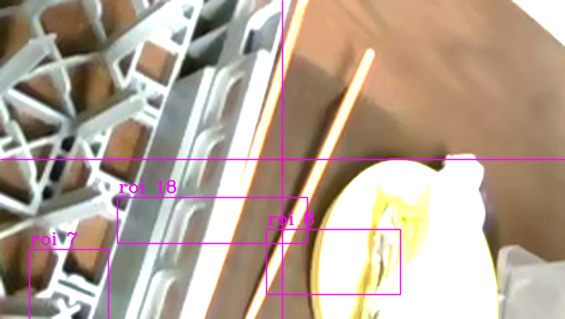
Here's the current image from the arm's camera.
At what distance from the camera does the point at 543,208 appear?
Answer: About 669 millimeters from the camera.
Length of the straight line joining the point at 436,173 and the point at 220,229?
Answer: Looks like 276 millimeters.
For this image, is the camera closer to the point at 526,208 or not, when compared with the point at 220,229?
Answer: No.
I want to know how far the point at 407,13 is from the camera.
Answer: It's about 596 millimeters away.
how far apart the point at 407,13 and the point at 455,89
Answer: Close to 80 millimeters.
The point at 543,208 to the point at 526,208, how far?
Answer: 26 millimeters
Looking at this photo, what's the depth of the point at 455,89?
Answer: The depth is 618 millimeters.
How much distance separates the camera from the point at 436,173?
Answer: I'd say 545 millimeters.
